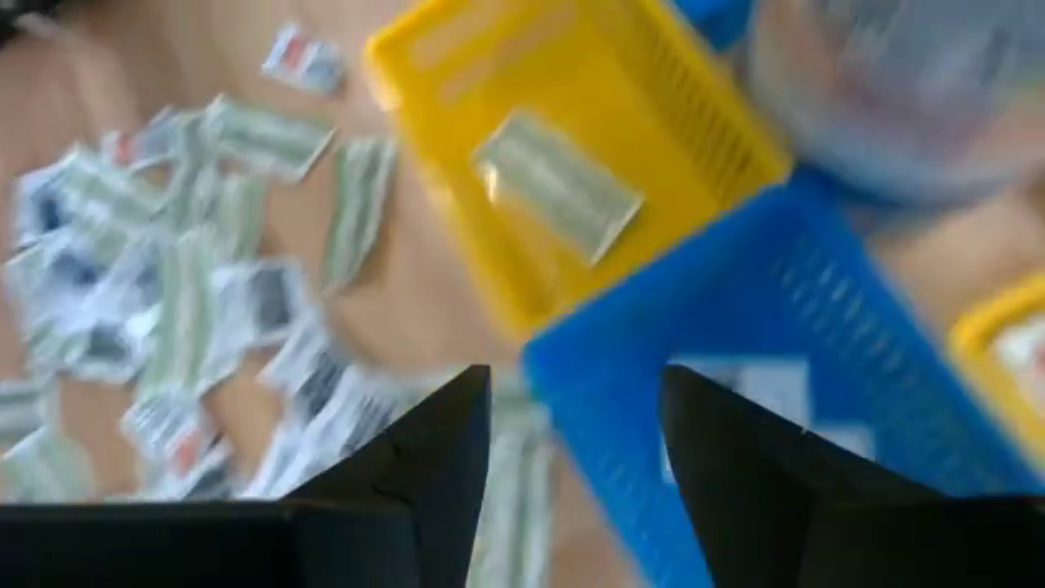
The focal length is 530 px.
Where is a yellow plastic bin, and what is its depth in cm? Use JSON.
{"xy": [600, 64], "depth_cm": 26.0}
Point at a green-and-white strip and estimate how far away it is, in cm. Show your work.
Pixel: (368, 154)
Edge pixels: (352, 279), (368, 139)
Size in pixels = √((368 − 352)² + (279 − 139)²) = 141 px
Real size ≈ 7.7 cm
Depth = focal length × real size / size in pixels = 530 × 7.7 / 141 = 28.9 cm
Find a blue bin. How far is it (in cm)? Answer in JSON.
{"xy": [768, 288], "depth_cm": 22.0}
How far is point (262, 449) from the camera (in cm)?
26.4
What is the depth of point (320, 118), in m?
0.296
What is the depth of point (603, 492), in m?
0.172
